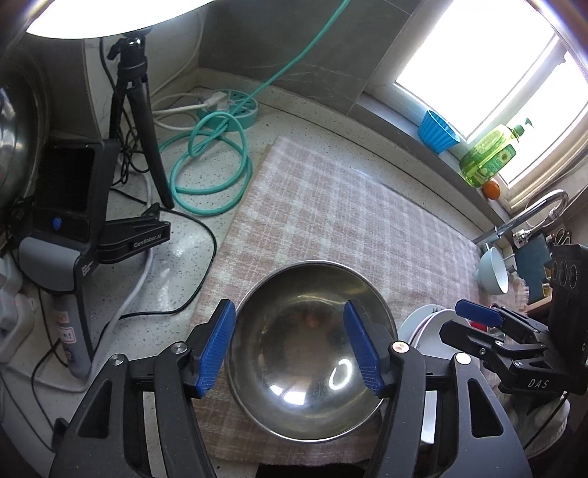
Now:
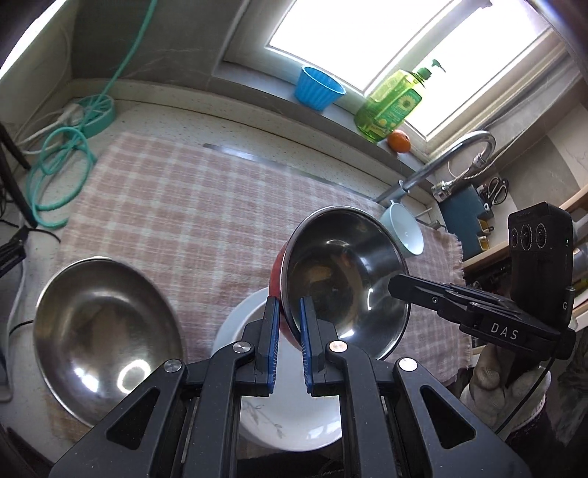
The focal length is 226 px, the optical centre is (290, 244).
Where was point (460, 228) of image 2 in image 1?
[529, 273]
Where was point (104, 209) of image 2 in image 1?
[279, 210]
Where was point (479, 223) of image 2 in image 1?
[545, 271]
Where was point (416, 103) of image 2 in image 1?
[512, 157]
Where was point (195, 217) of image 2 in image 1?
[365, 237]
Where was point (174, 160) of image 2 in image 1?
[338, 178]
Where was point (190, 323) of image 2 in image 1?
hidden
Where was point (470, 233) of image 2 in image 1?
[537, 279]
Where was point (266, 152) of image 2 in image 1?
[397, 185]
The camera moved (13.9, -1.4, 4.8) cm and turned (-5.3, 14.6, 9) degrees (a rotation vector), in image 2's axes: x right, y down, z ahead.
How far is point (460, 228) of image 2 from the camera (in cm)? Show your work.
In image 1: (529, 273)
Lens distortion: too large to triangulate
Depth ~ 61.0 cm
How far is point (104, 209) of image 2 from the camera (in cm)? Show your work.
In image 1: (279, 210)
Lens distortion: too large to triangulate
Depth ~ 20.4 cm
